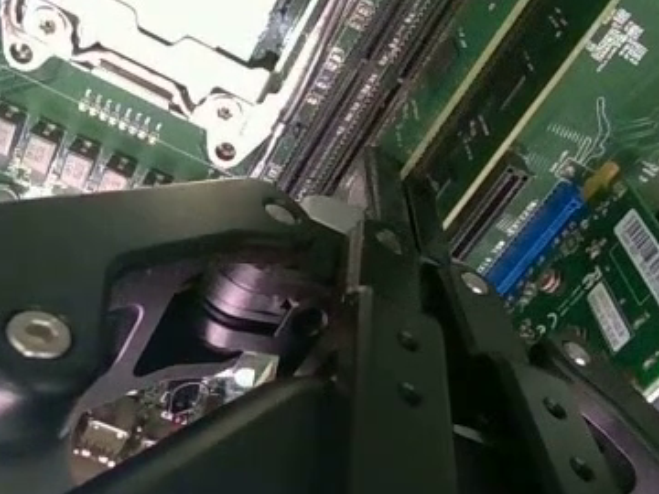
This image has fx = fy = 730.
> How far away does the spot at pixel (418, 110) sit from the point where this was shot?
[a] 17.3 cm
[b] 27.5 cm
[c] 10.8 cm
a
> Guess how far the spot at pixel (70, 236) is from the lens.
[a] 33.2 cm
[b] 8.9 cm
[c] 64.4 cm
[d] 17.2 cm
b
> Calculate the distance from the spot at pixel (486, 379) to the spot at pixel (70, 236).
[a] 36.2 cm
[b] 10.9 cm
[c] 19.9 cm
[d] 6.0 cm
d
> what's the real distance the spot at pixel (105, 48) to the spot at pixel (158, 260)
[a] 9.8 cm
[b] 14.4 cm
a
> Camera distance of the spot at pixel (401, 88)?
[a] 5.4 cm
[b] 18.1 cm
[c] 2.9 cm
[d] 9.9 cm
b
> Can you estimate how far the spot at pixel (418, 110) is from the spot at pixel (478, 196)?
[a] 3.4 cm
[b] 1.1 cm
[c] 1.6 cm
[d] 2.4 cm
a
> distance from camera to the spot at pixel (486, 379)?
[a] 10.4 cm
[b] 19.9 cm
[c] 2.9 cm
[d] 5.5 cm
a
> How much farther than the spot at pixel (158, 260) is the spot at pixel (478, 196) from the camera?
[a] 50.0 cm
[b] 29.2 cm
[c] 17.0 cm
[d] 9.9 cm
d
